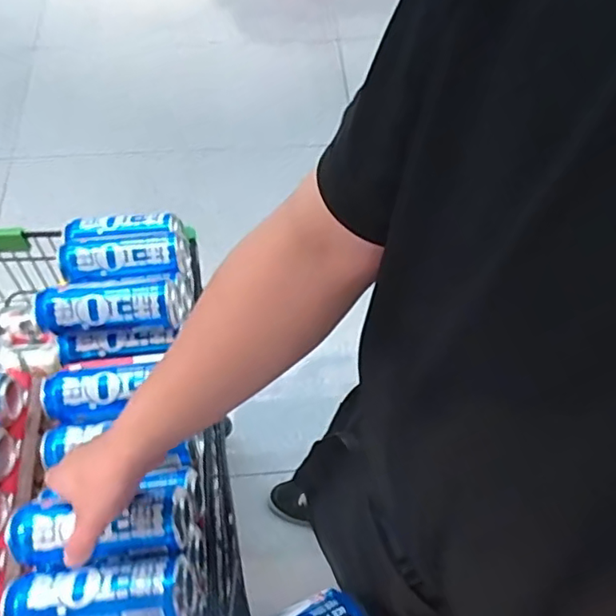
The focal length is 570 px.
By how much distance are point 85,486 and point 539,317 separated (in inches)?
15.92

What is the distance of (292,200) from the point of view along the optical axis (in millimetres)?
421

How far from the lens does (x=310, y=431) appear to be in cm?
150.6

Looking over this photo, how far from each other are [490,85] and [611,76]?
0.05 metres

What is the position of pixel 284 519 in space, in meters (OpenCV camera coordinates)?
(-0.058, 0.530, 1.357)

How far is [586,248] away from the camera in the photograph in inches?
8.74

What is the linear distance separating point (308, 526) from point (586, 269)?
4.093 feet

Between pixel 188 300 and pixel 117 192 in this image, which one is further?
pixel 117 192

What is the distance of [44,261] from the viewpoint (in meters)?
1.00

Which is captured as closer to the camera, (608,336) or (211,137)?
(608,336)

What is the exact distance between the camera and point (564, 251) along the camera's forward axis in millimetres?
228

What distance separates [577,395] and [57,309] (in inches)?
25.07

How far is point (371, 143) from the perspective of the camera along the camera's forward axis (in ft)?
1.08

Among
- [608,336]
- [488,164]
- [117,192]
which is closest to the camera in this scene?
[608,336]

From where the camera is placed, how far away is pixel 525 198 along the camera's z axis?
0.769 feet

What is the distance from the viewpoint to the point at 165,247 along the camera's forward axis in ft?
2.70

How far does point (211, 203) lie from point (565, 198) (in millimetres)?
2036

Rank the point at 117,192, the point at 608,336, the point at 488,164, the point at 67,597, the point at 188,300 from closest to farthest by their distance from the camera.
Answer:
the point at 608,336 → the point at 488,164 → the point at 67,597 → the point at 188,300 → the point at 117,192

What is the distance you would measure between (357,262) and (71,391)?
1.392 feet

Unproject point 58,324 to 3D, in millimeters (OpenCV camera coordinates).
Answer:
(-309, 27, 733)

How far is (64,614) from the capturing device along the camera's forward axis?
0.50 m

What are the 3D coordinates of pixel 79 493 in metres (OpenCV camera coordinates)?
(-0.196, 0.163, 0.487)

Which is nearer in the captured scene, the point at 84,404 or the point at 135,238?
the point at 84,404
